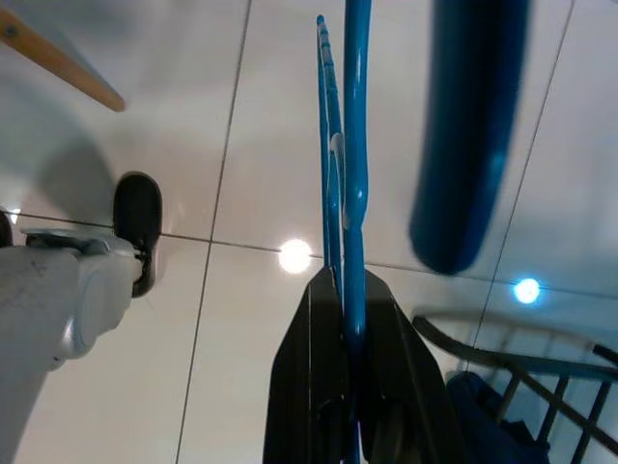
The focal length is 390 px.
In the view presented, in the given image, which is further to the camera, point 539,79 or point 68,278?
point 539,79

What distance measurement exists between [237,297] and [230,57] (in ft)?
1.26

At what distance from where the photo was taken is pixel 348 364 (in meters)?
0.07

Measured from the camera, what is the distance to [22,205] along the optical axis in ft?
1.91

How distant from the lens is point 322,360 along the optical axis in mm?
69

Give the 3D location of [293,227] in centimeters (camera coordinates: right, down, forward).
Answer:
(-3.0, 0.2, 66.1)

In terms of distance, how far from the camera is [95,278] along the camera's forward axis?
12.74 inches

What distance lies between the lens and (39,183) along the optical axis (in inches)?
22.74

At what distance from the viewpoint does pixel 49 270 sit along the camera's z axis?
0.26 metres

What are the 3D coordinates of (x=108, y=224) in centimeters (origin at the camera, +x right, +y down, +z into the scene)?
(-31.7, -0.3, 60.9)

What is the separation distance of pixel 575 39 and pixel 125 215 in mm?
801

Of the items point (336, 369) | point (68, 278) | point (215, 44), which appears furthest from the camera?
point (215, 44)

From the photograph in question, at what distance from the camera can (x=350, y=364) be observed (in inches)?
2.74

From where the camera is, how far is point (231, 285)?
66.1cm

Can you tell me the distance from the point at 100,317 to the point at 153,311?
325mm

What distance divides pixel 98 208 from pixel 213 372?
336mm

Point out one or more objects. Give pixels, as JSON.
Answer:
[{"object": "thin blue hanger", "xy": [351, 145]}]

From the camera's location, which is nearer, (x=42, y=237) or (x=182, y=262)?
(x=42, y=237)
